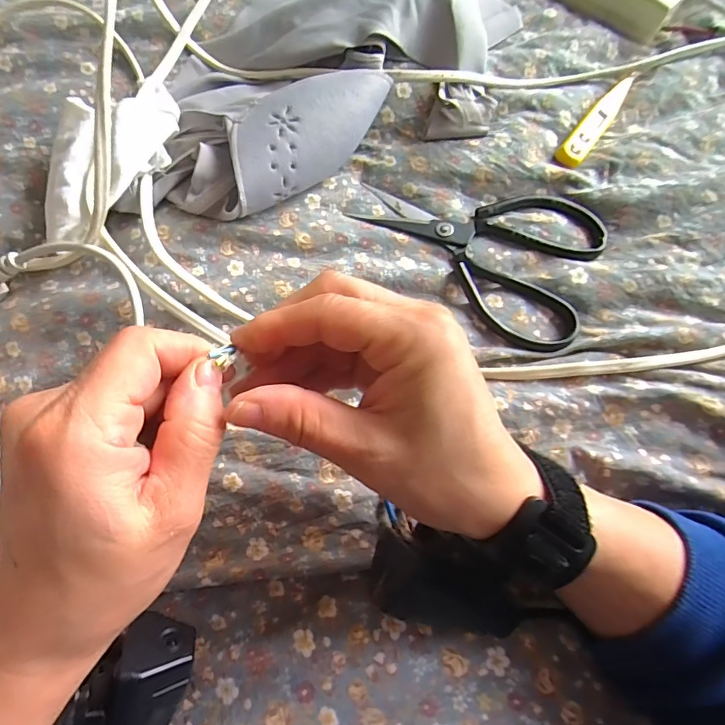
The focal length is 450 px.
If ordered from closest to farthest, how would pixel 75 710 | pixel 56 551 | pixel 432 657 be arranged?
pixel 56 551 < pixel 75 710 < pixel 432 657

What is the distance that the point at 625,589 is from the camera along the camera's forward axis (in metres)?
0.195

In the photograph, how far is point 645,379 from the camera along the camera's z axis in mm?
282

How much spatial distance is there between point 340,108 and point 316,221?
7.7 centimetres

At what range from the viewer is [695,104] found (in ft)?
1.205

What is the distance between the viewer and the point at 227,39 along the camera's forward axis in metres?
0.351

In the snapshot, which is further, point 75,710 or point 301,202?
point 301,202

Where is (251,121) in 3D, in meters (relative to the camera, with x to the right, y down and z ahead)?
(-0.076, -0.165, 0.300)

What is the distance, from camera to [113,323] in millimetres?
283

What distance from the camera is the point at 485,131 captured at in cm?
34.3

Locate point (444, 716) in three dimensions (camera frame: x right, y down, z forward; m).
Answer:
(0.039, 0.171, 0.223)

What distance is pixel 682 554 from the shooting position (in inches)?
7.99

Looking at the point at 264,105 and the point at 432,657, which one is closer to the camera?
the point at 432,657

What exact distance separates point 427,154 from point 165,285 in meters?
0.213

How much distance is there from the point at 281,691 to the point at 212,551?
2.93 inches

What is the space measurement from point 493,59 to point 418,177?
4.94 inches

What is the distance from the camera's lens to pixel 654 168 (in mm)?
340

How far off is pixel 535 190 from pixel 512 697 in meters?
0.320

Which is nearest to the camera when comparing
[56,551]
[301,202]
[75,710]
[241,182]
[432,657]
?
[56,551]

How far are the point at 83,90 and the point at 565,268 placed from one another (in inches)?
14.88

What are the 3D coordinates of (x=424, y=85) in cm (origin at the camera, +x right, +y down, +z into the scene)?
(4.7, -21.6, 35.0)

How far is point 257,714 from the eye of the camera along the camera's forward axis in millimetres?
216
